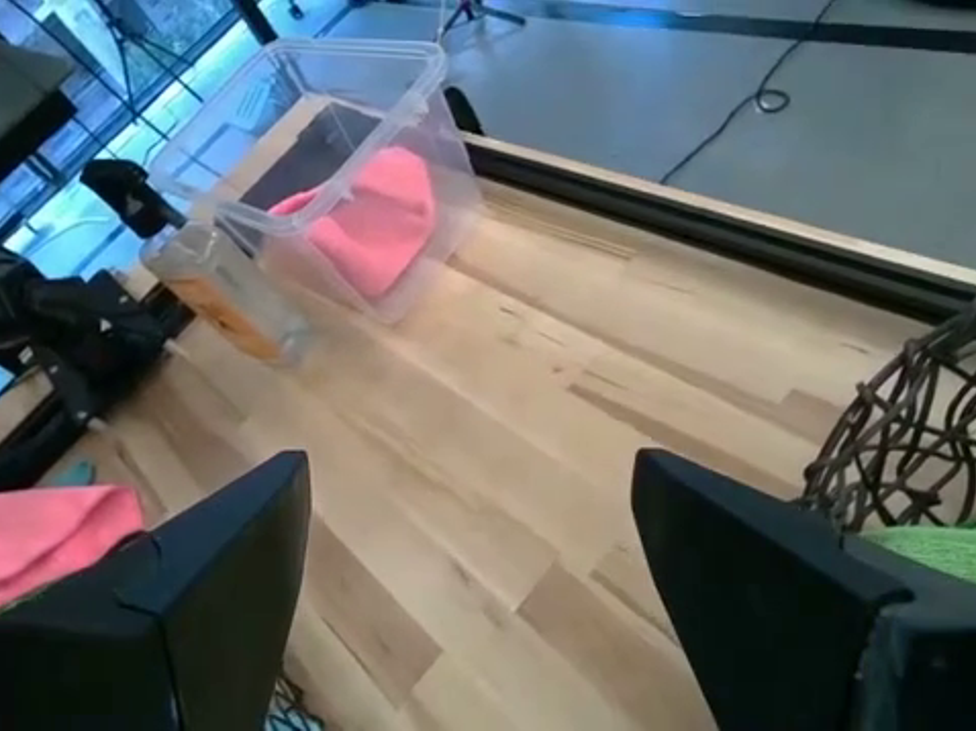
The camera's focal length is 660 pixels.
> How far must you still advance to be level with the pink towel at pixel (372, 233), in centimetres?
I'd say 42.9 centimetres.
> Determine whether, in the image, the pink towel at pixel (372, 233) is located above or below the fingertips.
In the image, the pink towel at pixel (372, 233) is above the fingertips.
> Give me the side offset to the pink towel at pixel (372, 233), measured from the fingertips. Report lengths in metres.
Just about 0.048 metres left.
